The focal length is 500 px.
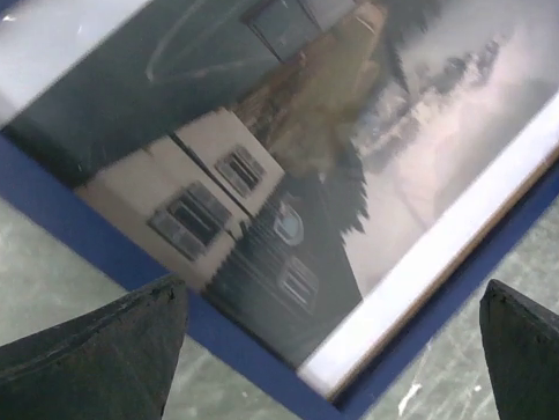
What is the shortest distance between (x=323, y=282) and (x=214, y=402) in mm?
105

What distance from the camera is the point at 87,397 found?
98 millimetres

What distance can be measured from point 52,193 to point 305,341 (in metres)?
0.184

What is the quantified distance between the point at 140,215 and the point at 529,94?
0.943ft

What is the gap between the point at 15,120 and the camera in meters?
0.243

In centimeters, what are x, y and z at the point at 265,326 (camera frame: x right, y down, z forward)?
(-0.8, 7.6, 32.7)

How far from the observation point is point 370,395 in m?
0.355

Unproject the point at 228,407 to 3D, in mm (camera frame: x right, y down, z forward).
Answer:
(-33, 132, 335)

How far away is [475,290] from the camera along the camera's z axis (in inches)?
14.42

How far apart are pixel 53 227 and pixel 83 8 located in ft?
0.327

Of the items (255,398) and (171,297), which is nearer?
(171,297)

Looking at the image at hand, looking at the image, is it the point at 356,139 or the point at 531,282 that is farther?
the point at 531,282

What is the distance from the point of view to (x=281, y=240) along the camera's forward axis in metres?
0.313

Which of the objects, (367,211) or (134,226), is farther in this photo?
(367,211)

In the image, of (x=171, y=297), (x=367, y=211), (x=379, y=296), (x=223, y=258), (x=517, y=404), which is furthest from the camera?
(x=379, y=296)

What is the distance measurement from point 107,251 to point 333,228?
136 mm

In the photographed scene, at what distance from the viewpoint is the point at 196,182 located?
11.13 inches

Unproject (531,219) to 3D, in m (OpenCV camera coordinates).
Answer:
(0.203, 0.007, 0.376)

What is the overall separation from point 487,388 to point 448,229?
189 millimetres

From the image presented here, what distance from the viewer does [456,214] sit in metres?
0.361

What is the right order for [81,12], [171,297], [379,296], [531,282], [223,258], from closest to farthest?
[171,297], [81,12], [223,258], [379,296], [531,282]

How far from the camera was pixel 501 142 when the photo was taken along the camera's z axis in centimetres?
35.9

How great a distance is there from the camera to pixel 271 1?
0.270 metres
